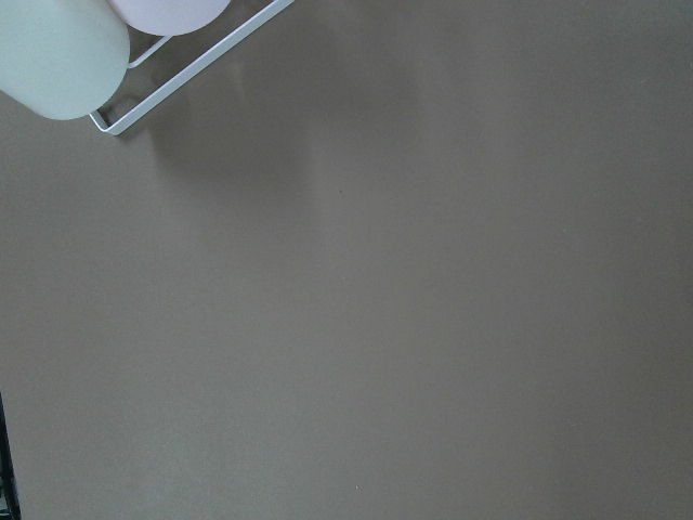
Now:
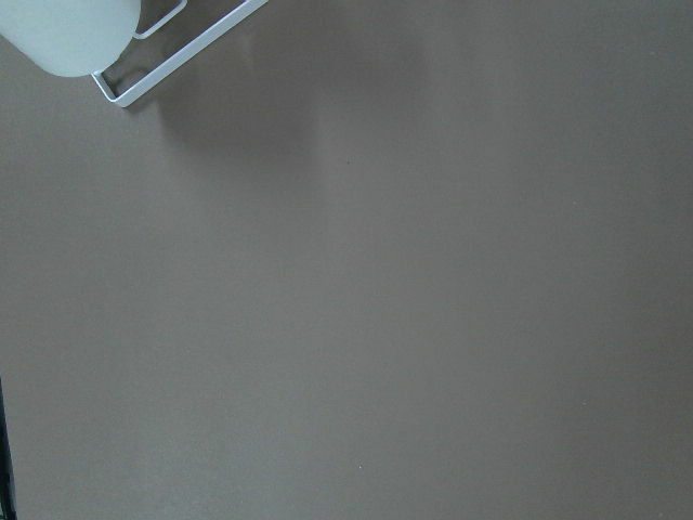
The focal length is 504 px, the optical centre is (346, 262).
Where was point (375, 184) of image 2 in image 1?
[367, 211]
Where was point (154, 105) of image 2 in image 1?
[146, 132]
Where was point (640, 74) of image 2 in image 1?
[629, 102]
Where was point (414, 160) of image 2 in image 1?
[405, 188]
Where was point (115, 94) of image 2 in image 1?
[107, 123]
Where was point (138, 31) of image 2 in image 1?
[130, 61]
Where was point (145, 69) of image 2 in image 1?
[137, 97]
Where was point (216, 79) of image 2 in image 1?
[207, 106]
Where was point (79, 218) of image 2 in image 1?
[74, 245]
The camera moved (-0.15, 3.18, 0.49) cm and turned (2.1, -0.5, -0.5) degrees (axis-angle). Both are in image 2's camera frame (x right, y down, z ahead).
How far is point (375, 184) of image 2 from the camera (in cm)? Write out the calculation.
In image 1: (367, 211)
Lens distortion: small
With the camera's turn undone = (367, 211) rotated by (-2.1, 0.5, 0.5) degrees = (372, 230)
Shift in y = 230 - 184 = 46 px
Pixels from centre = 230 - 262 = -32 px
Depth = (focal length * move down - pixels from centre * move ahead) / shift = (504 * 3.18 - (-32) * 0.49) / 46 = (1602.72 - (-15.68)) / 46 = 1618.4 / 46 = 35.2 cm
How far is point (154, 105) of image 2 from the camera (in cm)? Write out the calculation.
In image 1: (146, 132)
Lens distortion: small
With the camera's turn undone = (146, 132) rotated by (-2.1, 0.5, 0.5) degrees = (154, 150)
Shift in y = 150 - 105 = 45 px
Pixels from centre = 150 - 262 = -112 px
Depth = (focal length * move down - pixels from centre * move ahead) / shift = (504 * 3.18 - (-112) * 0.49) / 45 = (1602.72 - (-54.88)) / 45 = 1657.6 / 45 = 36.8 cm
